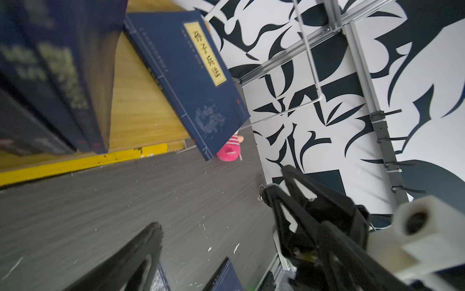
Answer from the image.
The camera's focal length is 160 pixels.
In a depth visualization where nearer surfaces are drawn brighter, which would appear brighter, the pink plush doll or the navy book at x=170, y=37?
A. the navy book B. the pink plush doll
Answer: A
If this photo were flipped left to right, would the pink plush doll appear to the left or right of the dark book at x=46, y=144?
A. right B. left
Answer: B
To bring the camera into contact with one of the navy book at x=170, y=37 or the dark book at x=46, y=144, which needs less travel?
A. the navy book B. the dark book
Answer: B
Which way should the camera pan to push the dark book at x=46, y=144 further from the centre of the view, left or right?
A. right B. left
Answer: A
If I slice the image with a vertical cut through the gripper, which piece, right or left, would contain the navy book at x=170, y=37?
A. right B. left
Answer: B
